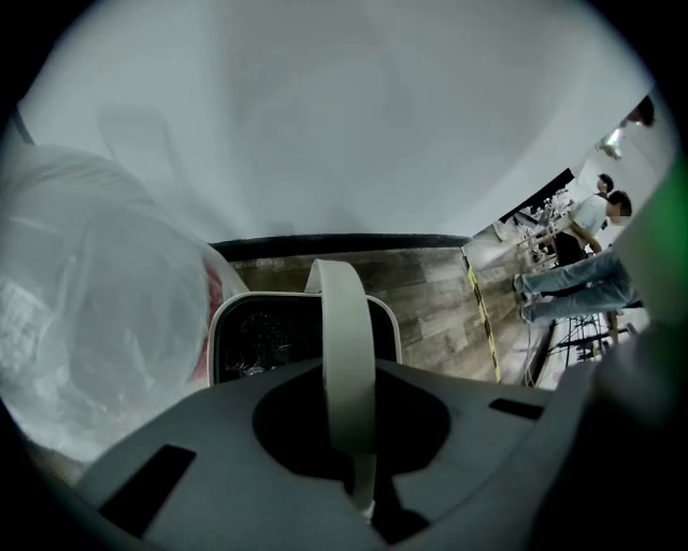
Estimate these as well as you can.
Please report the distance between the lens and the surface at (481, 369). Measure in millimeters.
587 mm

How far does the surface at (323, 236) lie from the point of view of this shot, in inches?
17.4 in

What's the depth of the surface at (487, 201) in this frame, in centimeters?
40.1 cm

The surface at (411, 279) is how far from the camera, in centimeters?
57.6 cm

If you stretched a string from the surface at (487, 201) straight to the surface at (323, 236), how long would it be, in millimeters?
546 mm

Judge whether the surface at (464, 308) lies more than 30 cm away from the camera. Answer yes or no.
yes

